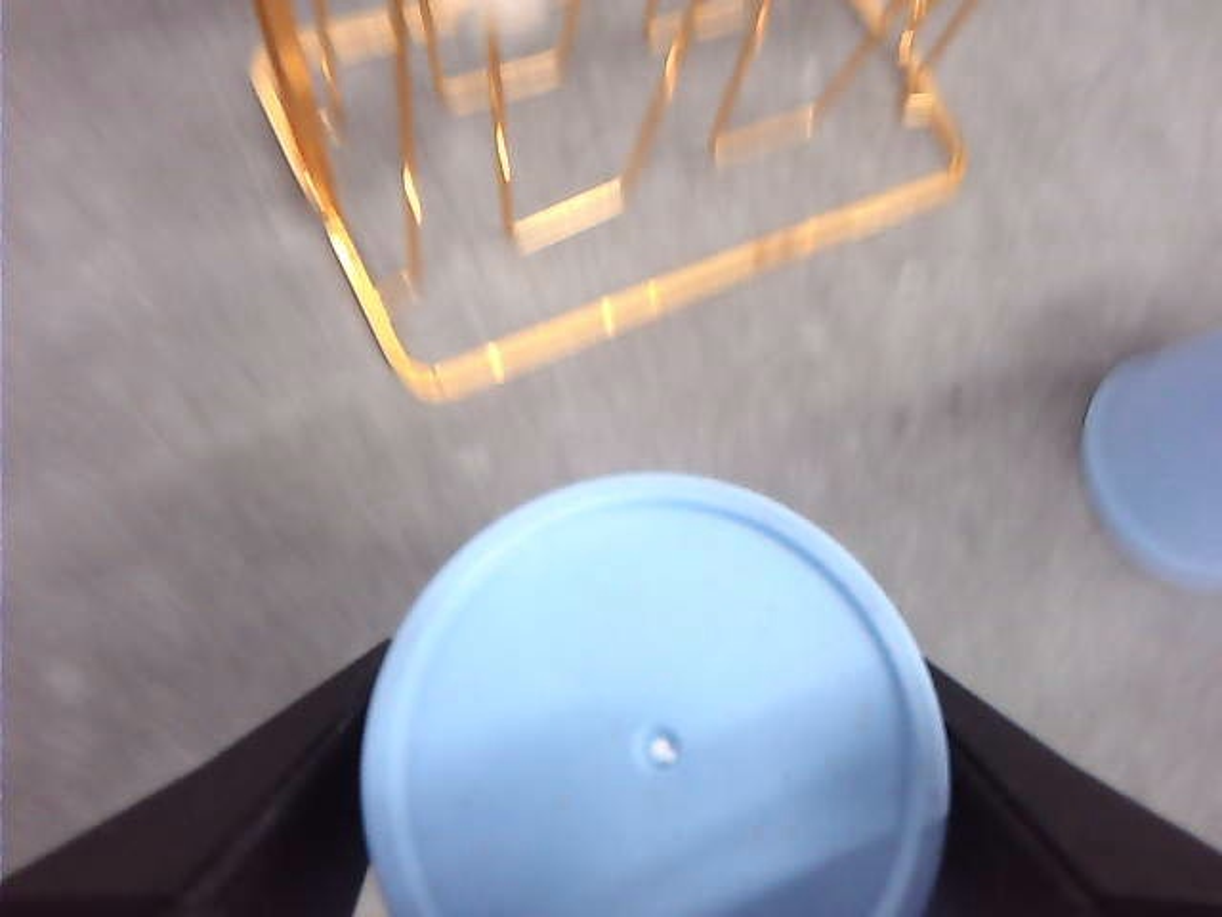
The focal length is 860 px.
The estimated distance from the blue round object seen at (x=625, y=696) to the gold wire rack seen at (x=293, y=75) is 0.207 meters.
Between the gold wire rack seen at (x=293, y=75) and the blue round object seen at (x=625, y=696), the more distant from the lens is the gold wire rack.
